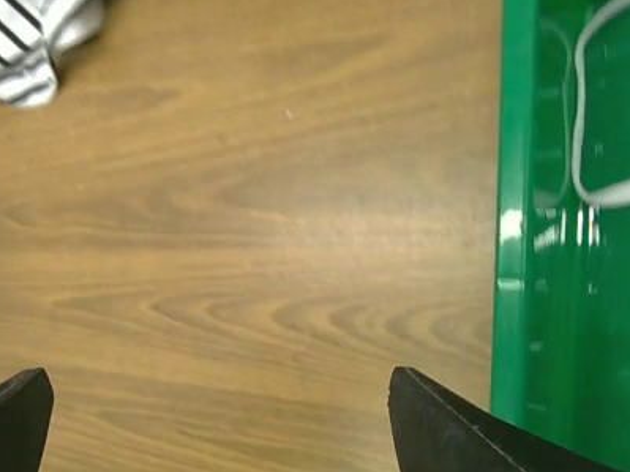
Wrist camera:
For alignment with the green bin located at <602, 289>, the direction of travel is right.
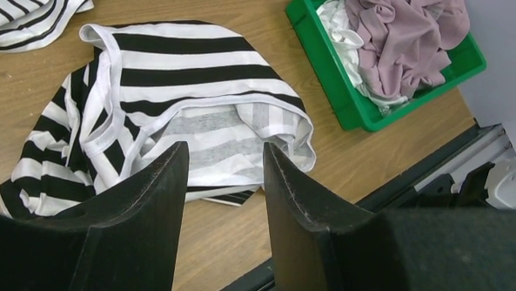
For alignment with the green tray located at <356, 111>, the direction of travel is right.
